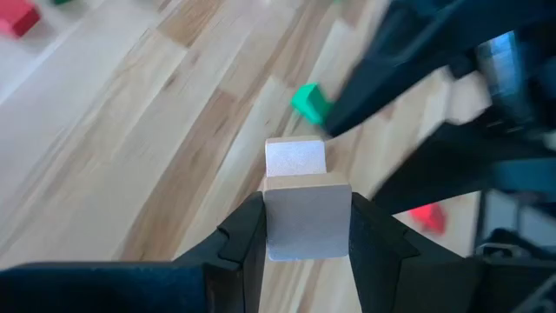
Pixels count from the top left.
Input: What depth does the camera see the pale wooden block located at (306, 209) at? Measure in centimetres.
Output: 9.5
Input: Does the spot at pixel (539, 158) or the spot at pixel (58, 149) sit farther from the camera?
Output: spot at pixel (58, 149)
Input: How far is the pale wooden block located at (306, 209) to the spot at pixel (78, 21)? Measure in centimetres.
Output: 29.8
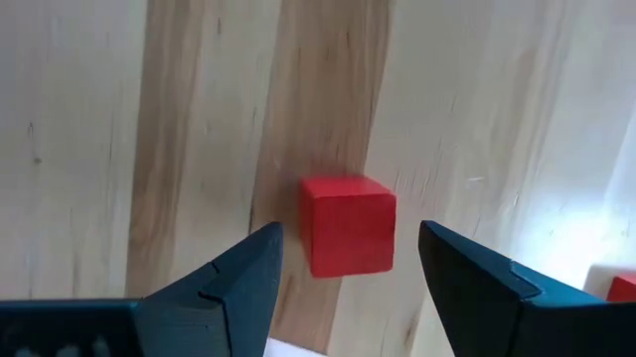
Input: What depth does the camera see the small red cube located at (347, 223) at? Measure in centimetres.
Output: 10.9
Input: Does the spot at pixel (368, 235) or the spot at pixel (547, 203) sit farther from the camera?
Output: spot at pixel (547, 203)
Input: How far is the spot at pixel (481, 48) to the small red cube located at (347, 223)? Measure in centimetres.
Output: 9.8
